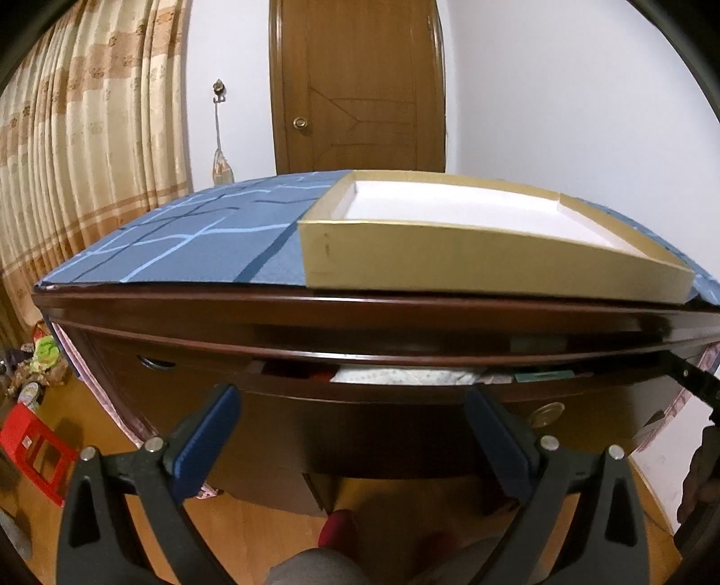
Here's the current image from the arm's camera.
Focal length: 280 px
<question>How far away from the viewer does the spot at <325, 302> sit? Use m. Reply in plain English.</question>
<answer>The depth of the spot at <325, 302> is 0.112 m.</answer>
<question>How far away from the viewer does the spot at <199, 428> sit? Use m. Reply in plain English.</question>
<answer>The depth of the spot at <199, 428> is 0.072 m.</answer>
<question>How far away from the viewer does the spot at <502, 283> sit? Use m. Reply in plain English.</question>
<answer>The depth of the spot at <502, 283> is 0.102 m.</answer>
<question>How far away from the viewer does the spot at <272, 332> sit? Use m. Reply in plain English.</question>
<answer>The depth of the spot at <272, 332> is 0.134 m.</answer>
